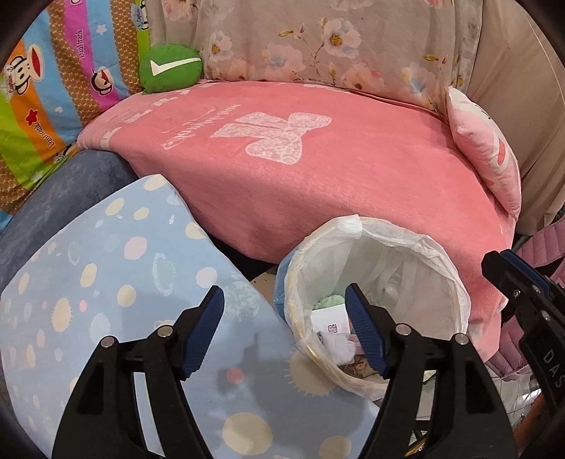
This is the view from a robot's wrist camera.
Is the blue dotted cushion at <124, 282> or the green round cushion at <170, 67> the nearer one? blue dotted cushion
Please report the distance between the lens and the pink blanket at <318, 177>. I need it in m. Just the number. 0.341
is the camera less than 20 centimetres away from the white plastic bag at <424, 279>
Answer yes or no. No.
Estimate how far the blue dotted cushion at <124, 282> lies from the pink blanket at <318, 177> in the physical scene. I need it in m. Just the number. 0.341
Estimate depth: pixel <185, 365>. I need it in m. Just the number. 0.061
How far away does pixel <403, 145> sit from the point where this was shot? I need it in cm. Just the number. 43.6
